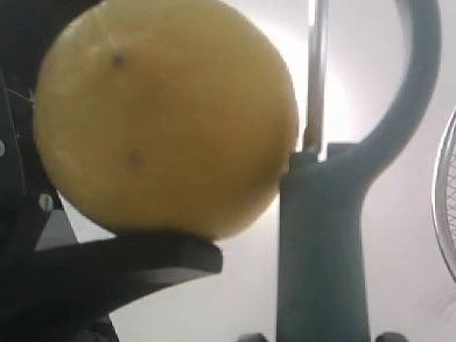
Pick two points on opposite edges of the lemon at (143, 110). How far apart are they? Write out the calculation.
Actual span ≈ 5.5 cm
Opposite edges: (35, 101), (296, 123)
Span in the image = √((296 - 35)² + (123 - 101)²) = 262 px
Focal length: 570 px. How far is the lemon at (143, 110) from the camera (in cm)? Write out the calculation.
Distance = focal length · actual span / span in the image = 570 · 5.5 / 262 = 12.0 cm
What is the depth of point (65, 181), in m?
0.120
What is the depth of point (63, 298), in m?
0.129
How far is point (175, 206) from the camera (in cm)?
11.9
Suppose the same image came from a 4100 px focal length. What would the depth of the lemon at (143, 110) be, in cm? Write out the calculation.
Distance = focal length · actual span / span in the image = 4100 · 5.5 / 262 = 86.1 cm
